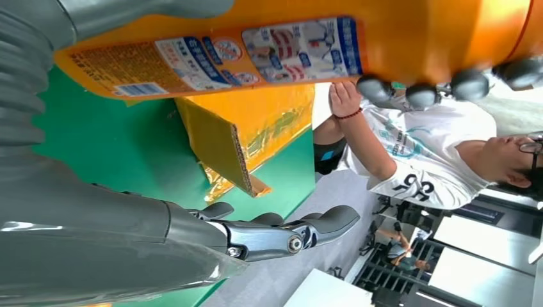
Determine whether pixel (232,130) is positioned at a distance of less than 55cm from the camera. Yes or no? Yes.
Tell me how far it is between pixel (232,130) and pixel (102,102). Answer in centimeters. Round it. 16cm.
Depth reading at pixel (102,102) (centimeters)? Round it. 34cm.
